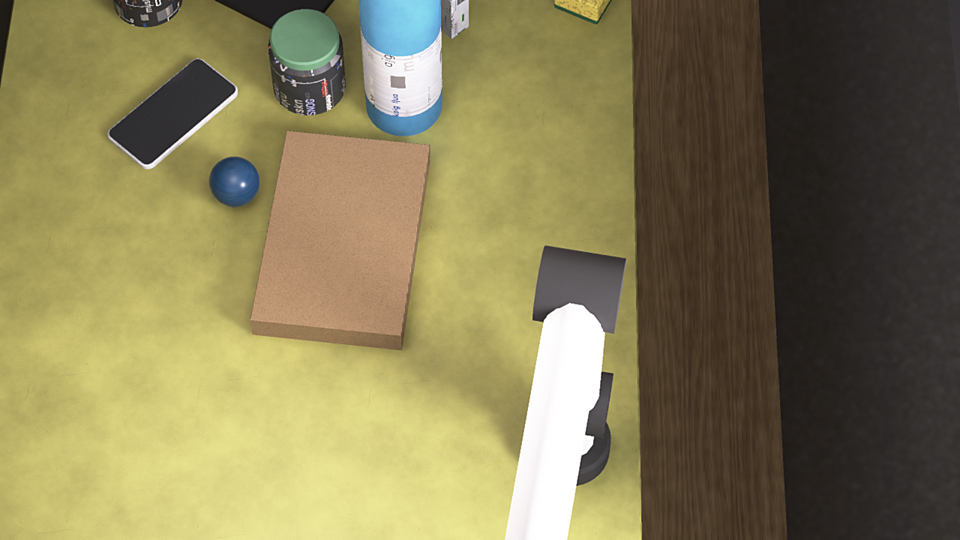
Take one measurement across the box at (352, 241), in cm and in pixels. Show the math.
Real span ≈ 16.5 cm
Endpoints: (268, 228), (416, 251)
Span in pixels = √((416 - 268)² + (251 - 228)²) = 150 px
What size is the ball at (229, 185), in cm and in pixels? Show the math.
Real span ≈ 5.5 cm
Endpoints: (216, 199), (252, 163)
Span in pixels = √((252 - 216)² + (199 - 163)²) = 51 px
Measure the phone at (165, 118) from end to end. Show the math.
Real span ≈ 14.7 cm
Endpoints: (125, 153), (219, 73)
Span in pixels = √((219 - 125)² + (153 - 73)²) = 123 px
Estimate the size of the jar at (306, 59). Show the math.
Real span ≈ 12.3 cm
Endpoints: (302, 9), (311, 115)
Span in pixels = √((311 - 302)² + (115 - 9)²) = 106 px
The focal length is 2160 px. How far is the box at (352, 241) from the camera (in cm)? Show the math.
Depth = focal length × real span / span in pixels = 2160 × 16.5 / 150 = 237.6 cm
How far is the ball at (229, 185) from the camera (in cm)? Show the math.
Depth = focal length × real span / span in pixels = 2160 × 5.5 / 51 = 232.9 cm
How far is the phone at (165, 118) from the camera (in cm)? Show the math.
Depth = focal length × real span / span in pixels = 2160 × 14.7 / 123 = 258.1 cm
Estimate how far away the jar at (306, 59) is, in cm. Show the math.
Depth = focal length × real span / span in pixels = 2160 × 12.3 / 106 = 250.6 cm
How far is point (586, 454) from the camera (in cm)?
223.3
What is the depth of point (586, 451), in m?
2.233
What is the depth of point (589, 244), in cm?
240.1
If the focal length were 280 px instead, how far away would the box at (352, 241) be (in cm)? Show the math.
Depth = focal length × real span / span in pixels = 280 × 16.5 / 150 = 30.8 cm
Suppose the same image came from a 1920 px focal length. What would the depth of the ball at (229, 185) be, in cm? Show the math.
Depth = focal length × real span / span in pixels = 1920 × 5.5 / 51 = 207.1 cm
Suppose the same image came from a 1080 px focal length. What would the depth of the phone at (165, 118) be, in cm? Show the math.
Depth = focal length × real span / span in pixels = 1080 × 14.7 / 123 = 129.1 cm
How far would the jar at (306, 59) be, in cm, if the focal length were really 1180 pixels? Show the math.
Depth = focal length × real span / span in pixels = 1180 × 12.3 / 106 = 136.9 cm
